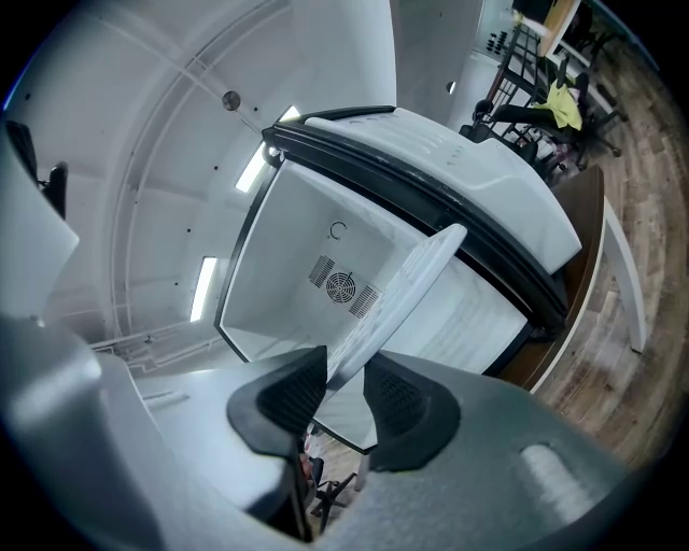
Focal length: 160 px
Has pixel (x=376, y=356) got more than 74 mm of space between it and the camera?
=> Yes
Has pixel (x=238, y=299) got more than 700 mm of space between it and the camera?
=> No
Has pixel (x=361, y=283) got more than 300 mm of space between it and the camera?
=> Yes
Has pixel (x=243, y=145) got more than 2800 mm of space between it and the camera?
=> No
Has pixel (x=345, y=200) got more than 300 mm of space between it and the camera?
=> No
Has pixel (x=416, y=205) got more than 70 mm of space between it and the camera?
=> Yes
